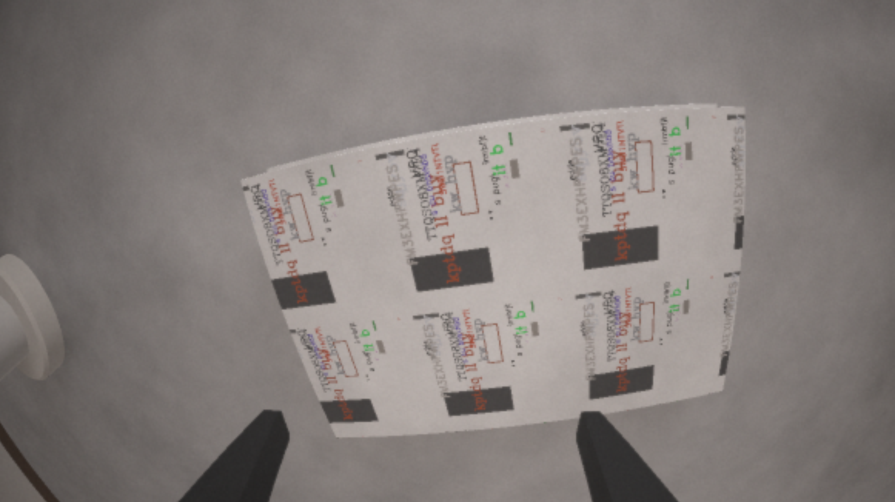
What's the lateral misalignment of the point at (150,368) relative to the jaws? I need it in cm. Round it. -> left: 17 centimetres
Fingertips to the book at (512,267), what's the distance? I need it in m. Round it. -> roughly 0.06 metres
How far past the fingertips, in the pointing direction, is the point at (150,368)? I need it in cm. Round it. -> roughly 8 centimetres
